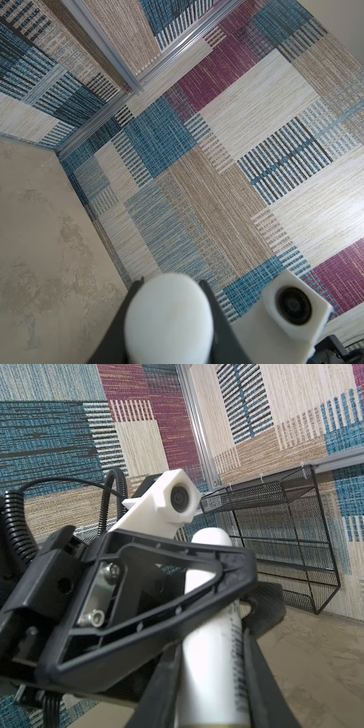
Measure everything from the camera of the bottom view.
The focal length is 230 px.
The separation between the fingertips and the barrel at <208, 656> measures 0.02 m.
